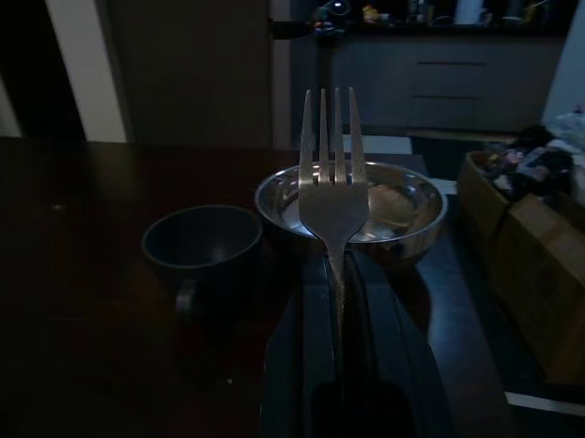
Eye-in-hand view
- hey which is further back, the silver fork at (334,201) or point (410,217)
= point (410,217)
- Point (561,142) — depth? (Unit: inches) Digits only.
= 45
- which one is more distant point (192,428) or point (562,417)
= point (562,417)
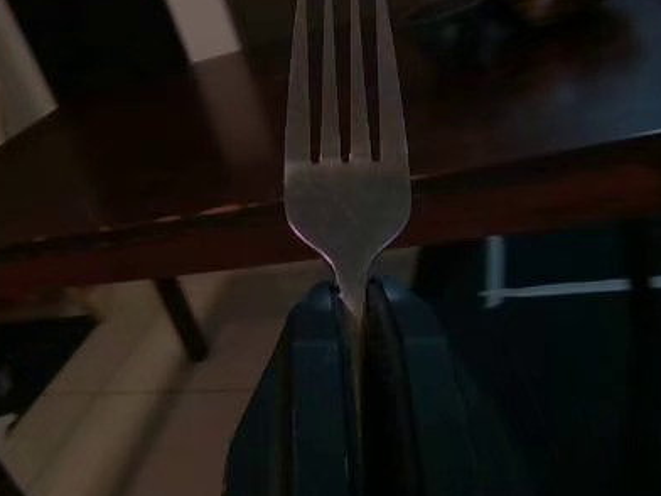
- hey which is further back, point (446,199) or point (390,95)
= point (446,199)
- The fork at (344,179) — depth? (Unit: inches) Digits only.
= 5
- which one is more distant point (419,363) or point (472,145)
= point (472,145)
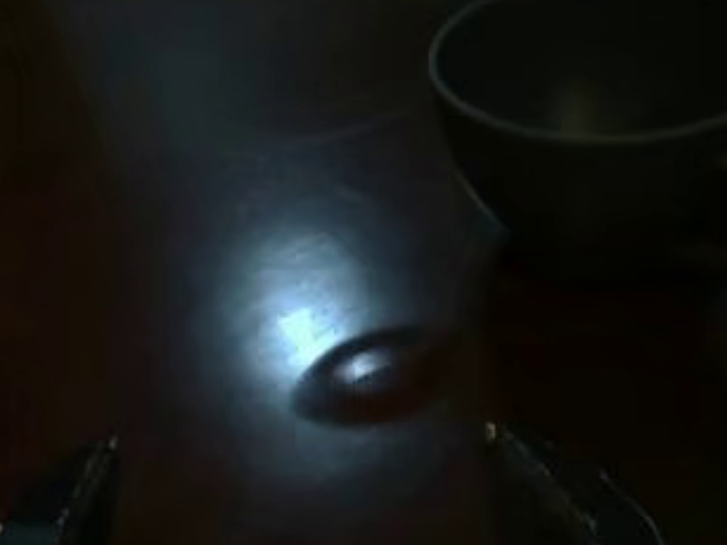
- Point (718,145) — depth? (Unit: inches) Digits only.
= 10
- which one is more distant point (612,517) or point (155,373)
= point (155,373)
